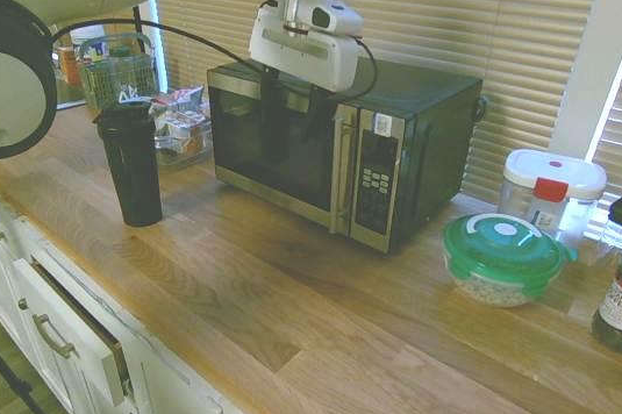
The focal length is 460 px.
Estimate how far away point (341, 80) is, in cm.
63.5
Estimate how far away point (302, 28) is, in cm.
65.2
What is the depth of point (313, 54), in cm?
65.6
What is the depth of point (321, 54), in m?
0.649
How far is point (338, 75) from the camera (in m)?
0.629
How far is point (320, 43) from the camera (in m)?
0.646
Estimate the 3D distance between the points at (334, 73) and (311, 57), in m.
0.051
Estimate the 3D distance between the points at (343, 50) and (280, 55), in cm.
12.4
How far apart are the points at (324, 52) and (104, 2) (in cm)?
31.9
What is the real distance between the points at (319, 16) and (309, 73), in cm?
8.2
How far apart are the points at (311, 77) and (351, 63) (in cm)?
6.5
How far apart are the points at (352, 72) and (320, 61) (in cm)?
4.9
